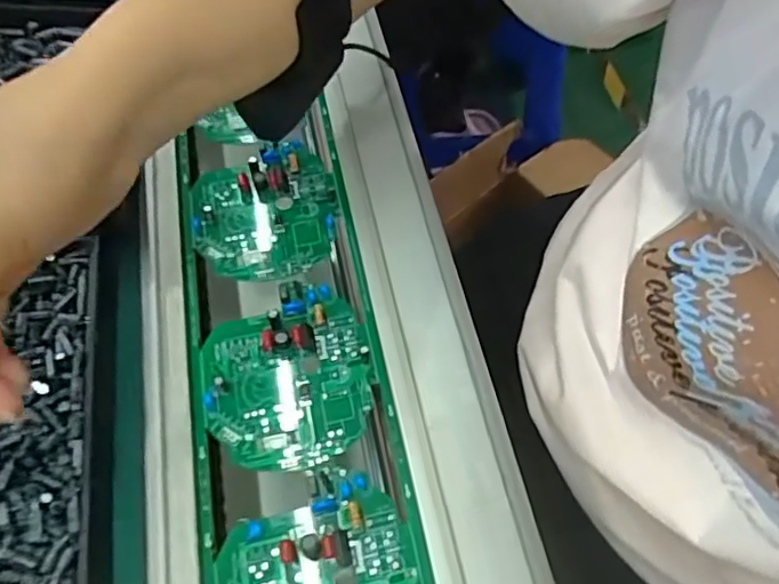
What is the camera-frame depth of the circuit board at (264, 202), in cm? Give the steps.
Edges: (189, 210), (338, 211)
Actual size across the view ≈ 8.7 cm
Size in the image = √((338 - 189)² + (211 - 210)²) = 149 px
Focal length ≈ 650 px
Depth = focal length × actual size / size in the image = 650 × 8.7 / 149 = 38.0 cm
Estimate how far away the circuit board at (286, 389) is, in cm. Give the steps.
Edges: (286, 284), (286, 471)
Actual size across the view ≈ 9.4 cm
Size in the image = 471 - 284 = 187 px
Depth = focal length × actual size / size in the image = 650 × 9.4 / 187 = 32.7 cm
